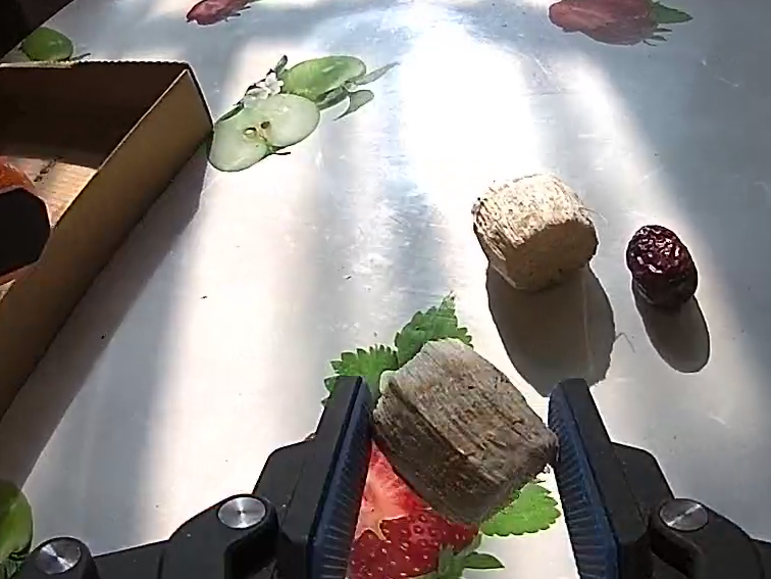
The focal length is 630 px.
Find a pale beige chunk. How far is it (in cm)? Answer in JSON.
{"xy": [455, 427], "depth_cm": 10.0}
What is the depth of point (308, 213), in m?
0.24
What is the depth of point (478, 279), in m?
0.20
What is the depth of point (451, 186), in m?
0.24
